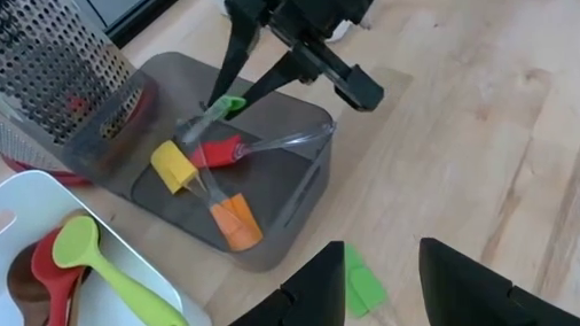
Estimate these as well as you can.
(1) As pictured, are the gripper fingers to the right or the left of the white tray at x=29, y=195? Format: JSON
Solution: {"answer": "right"}
(2) Looking at this image, is the gripper to the left of the green spoon at x=75, y=246? Format: JSON
Solution: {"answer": false}
(3) If the camera-carrying gripper advances 36 centimetres, do the fingertips travel past the point even with the green spoon at x=75, y=246? Format: JSON
Solution: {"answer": true}
